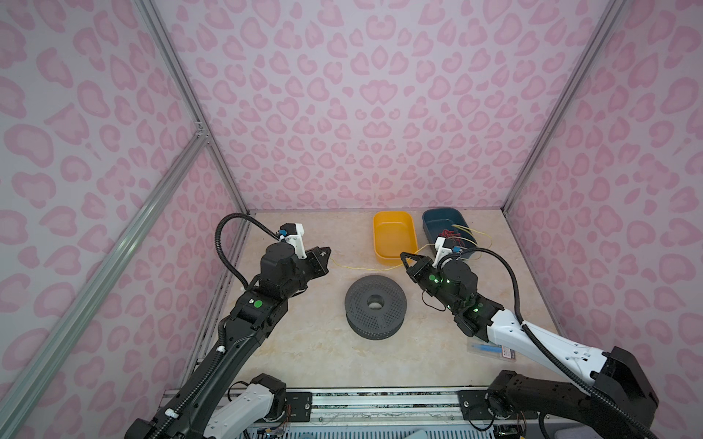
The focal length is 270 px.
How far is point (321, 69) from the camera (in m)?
0.84
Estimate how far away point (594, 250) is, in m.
0.81
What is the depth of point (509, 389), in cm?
62.3
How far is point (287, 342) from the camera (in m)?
0.87
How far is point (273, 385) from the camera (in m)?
0.65
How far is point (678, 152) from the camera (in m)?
0.60
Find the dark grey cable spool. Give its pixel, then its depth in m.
(370, 323), 0.834 m
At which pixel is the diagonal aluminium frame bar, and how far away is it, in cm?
(200, 137), 91.4 cm
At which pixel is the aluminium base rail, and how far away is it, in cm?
(409, 406), 76.3 cm
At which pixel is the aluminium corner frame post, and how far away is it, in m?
(148, 9), 0.689 m
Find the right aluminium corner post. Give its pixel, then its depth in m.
(612, 8), 0.703 m
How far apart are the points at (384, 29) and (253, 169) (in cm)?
67.5
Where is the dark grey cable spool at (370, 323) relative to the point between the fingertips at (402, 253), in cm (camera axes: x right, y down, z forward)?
-8.8, 21.8, 6.4
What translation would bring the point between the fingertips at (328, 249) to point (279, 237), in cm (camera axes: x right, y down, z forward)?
-9.6, -3.4, -12.1
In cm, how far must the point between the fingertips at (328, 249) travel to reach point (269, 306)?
25.8
